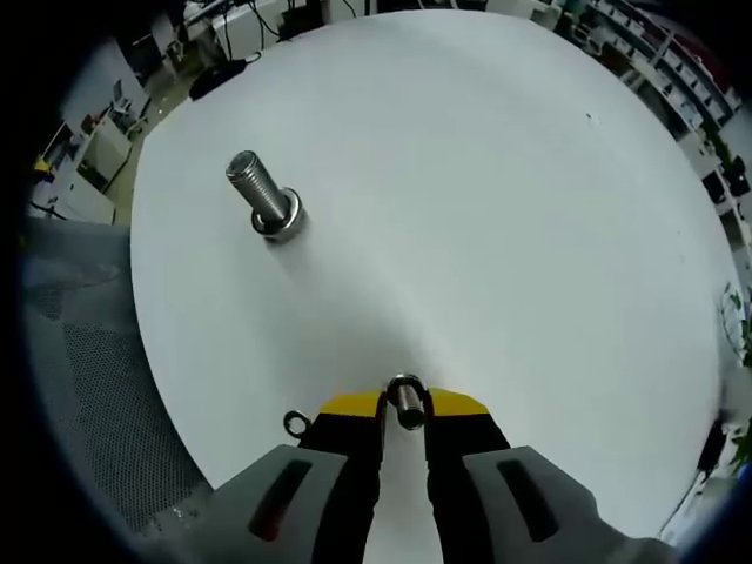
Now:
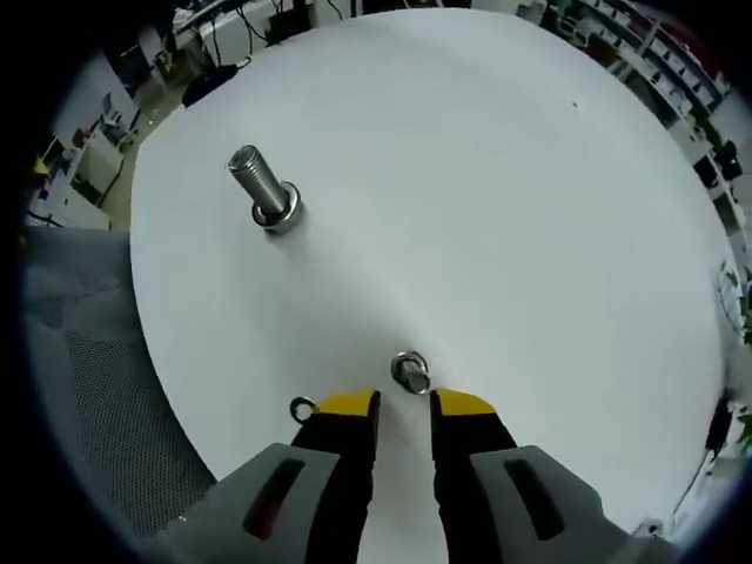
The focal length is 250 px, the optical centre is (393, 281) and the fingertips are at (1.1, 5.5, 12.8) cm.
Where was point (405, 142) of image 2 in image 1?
[414, 148]
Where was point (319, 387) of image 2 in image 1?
[314, 399]
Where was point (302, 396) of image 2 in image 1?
[295, 410]
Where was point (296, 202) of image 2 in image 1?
[297, 210]
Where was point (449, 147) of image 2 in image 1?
[458, 154]
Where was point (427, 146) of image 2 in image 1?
[436, 153]
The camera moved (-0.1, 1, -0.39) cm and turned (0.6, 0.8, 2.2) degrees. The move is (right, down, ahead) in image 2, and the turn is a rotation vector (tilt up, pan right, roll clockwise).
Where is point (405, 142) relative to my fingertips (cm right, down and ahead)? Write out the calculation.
Match in image 1: (414, 148)
Lens distortion: too large to triangulate
Depth ≈ 18.3 cm
Right of the camera ≈ 1.0 cm
Down from the camera ≈ -11.4 cm
Offset = (right, down, depth) − fingertips = (1.0, -11.4, 18.3) − (1.1, 5.5, 12.8) = (-0.1, -16.9, 5.5) cm
Is that point where the fingertips would close? no
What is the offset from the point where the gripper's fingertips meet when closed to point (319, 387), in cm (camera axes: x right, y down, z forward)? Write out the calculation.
Match in image 1: (314, 399)
Lens distortion: too large to triangulate
Depth ≈ 13.7 cm
Right of the camera ≈ -4.5 cm
Down from the camera ≈ 6.4 cm
Offset = (right, down, depth) − fingertips = (-4.5, 6.4, 13.7) − (1.1, 5.5, 12.8) = (-5.6, 0.9, 0.9) cm
Is that point where the fingertips would close? no
